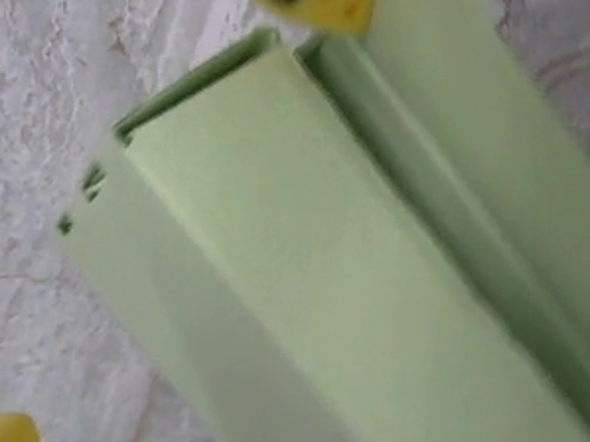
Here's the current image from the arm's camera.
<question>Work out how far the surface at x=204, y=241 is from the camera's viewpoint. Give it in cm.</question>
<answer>Around 13.9cm</answer>
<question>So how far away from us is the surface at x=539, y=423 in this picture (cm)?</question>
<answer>Around 15.6cm</answer>
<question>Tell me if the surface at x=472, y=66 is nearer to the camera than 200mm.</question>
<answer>Yep</answer>
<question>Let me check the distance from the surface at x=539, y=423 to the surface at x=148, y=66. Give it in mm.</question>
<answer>Around 158mm</answer>
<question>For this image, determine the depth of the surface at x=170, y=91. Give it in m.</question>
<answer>Around 0.142m</answer>
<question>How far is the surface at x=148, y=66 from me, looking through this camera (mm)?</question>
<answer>Around 245mm</answer>
